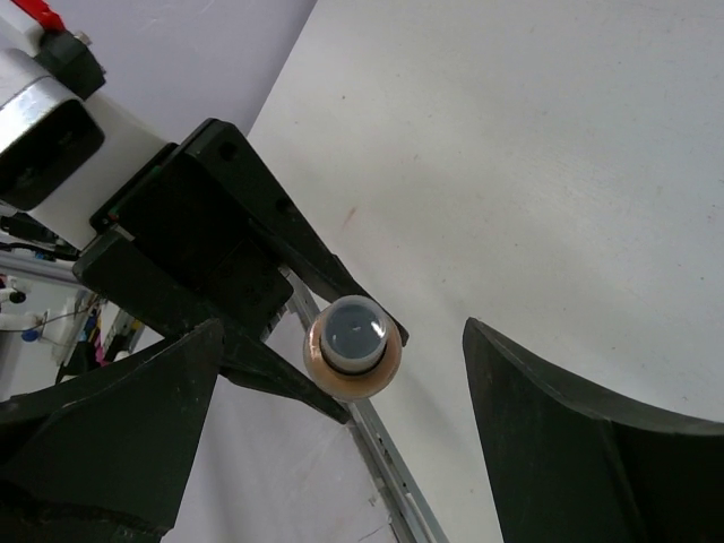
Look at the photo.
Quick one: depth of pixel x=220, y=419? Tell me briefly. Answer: Roughly 25.4 inches from the viewpoint.
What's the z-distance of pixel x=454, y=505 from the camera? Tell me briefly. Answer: Approximately 13.0 inches.
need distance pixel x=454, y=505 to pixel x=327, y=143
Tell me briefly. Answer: Approximately 18.1 inches.
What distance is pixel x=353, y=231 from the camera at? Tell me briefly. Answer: Pixel x=353, y=231 sits about 20.0 inches away.
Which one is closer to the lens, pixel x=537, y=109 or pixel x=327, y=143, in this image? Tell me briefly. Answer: pixel x=537, y=109
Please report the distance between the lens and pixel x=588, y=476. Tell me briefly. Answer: It's 2.7 inches away.
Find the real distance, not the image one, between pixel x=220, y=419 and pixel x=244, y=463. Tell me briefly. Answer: Around 4.1 inches.
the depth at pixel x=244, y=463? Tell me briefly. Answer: It's roughly 22.2 inches from the lens.
